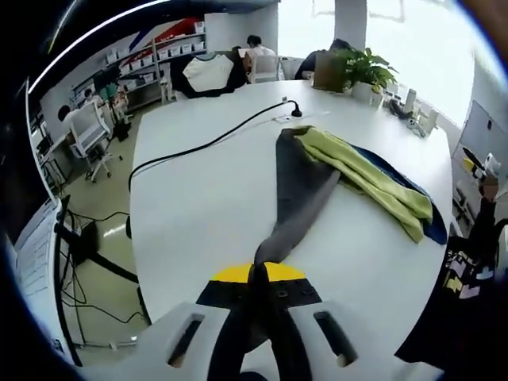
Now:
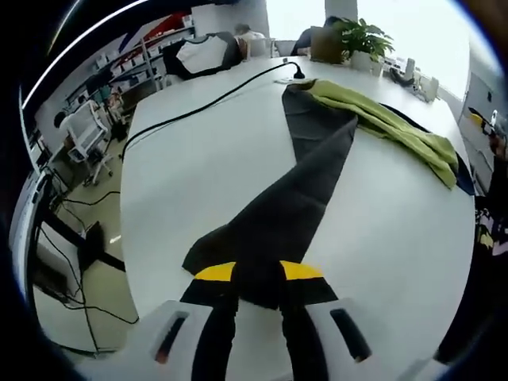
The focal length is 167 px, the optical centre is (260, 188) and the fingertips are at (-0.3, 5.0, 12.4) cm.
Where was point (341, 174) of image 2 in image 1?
[315, 233]
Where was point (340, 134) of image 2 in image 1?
[320, 192]
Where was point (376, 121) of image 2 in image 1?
[356, 180]
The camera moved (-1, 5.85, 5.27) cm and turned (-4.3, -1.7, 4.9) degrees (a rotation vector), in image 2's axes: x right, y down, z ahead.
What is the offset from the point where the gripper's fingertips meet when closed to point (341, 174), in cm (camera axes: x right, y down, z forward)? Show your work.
Match in image 1: (315, 233)
Lens distortion: too large to triangulate
Estimated depth: about 17.7 cm
Right of the camera: about 9.5 cm
Down from the camera: about -1.7 cm
From the fingertips = (right, down, depth) - fingertips = (9.5, -1.7, 17.7) - (-0.3, 5.0, 12.4) = (9.8, -6.7, 5.3) cm
Between the fingers? no
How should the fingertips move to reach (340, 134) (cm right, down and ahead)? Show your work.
Match in image 1: (320, 192)
Lens distortion: too large to triangulate
Estimated depth: about 21.4 cm
Right of the camera: about 11.6 cm
Down from the camera: about -7.8 cm
From the fingertips = (right, down, depth) - fingertips = (11.6, -7.8, 21.4) - (-0.3, 5.0, 12.4) = (11.9, -12.8, 9.0) cm
Between the fingers? no
